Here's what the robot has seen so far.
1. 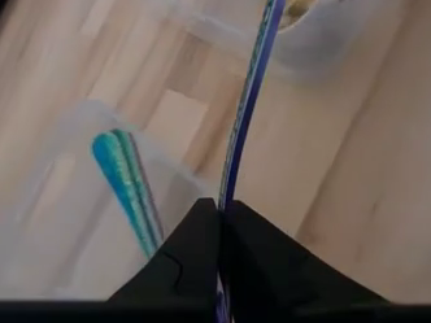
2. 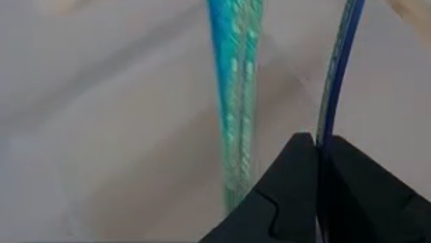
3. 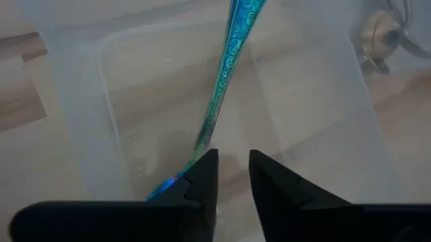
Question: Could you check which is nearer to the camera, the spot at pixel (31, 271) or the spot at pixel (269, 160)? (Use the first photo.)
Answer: spot at pixel (269, 160)

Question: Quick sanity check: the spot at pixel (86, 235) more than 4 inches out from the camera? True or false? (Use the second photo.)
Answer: True.

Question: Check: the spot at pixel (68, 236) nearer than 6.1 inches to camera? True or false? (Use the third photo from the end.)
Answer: False.

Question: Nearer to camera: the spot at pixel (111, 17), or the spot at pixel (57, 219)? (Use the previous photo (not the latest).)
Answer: spot at pixel (57, 219)

